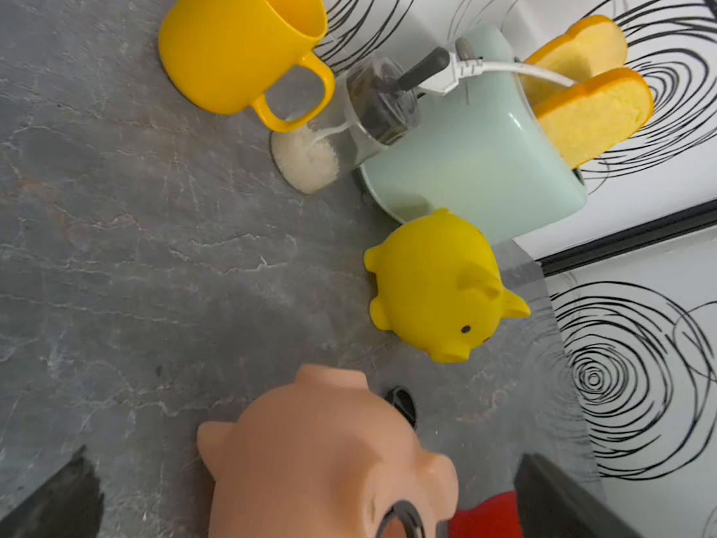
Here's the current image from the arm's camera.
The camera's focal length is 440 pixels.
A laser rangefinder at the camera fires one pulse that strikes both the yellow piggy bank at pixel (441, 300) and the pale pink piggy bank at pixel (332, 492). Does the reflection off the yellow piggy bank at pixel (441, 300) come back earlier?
no
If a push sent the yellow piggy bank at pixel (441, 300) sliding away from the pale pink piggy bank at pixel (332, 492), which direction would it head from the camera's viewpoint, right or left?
right
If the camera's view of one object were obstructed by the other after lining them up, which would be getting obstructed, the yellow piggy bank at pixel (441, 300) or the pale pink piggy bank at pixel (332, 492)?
the yellow piggy bank
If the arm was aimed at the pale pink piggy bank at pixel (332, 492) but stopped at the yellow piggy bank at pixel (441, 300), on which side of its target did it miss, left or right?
right
